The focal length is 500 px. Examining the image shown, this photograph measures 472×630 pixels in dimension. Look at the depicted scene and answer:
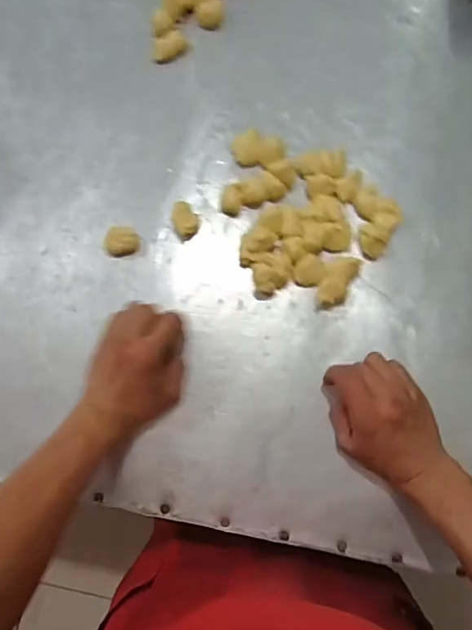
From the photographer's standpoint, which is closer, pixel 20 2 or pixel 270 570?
pixel 270 570

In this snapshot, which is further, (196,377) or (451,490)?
(196,377)

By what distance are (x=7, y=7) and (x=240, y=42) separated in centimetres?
30.8

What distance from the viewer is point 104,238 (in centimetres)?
59.3

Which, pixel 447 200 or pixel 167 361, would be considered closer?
pixel 167 361

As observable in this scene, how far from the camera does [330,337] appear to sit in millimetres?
572

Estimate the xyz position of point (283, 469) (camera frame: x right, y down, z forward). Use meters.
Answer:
(0.053, 0.172, 0.546)

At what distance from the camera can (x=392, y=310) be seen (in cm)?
57.3

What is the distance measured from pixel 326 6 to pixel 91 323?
47.3 centimetres

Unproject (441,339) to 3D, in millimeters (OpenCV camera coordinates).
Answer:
(227, 28, 559)

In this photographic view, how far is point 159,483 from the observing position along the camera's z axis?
0.54 m

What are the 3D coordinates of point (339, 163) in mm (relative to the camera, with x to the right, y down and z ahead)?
(118, -172, 594)

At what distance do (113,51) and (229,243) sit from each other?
0.28 metres

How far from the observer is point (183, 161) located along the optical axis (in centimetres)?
61.1

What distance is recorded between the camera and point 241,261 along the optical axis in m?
0.58

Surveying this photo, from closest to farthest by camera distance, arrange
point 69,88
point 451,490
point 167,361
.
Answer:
point 451,490 < point 167,361 < point 69,88

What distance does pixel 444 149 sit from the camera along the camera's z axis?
0.60 metres

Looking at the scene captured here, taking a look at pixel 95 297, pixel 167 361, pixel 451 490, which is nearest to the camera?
pixel 451 490

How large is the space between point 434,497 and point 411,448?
48mm

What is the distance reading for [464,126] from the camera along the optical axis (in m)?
0.60

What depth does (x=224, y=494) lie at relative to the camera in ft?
1.76

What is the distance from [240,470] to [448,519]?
0.21 meters

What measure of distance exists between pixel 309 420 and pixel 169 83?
0.44 m
